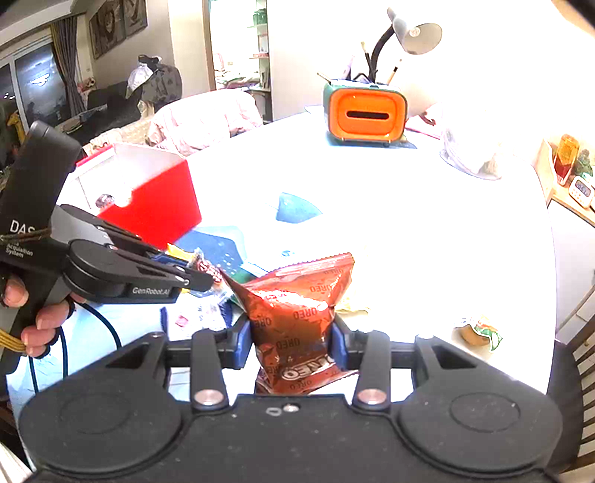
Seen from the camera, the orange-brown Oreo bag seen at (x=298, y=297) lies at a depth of 125 mm.
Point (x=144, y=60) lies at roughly 1551 mm from the camera.
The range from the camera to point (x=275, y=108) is 1313 mm.
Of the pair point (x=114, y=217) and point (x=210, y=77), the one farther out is point (x=210, y=77).
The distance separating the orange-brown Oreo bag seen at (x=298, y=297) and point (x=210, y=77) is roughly 2400 mm.
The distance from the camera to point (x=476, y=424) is 40 mm.
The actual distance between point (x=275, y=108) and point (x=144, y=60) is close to 1349 mm.
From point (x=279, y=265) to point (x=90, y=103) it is 4414 mm.
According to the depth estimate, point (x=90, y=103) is 2771 mm from the camera.
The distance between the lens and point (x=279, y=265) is 302 mm.
